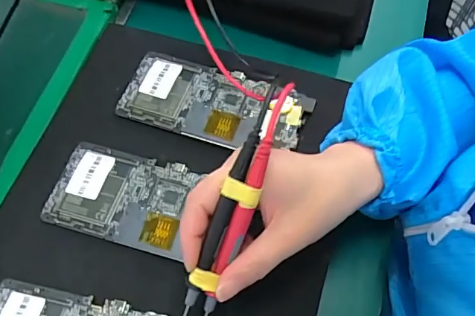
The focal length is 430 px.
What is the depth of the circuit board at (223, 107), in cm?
36.8
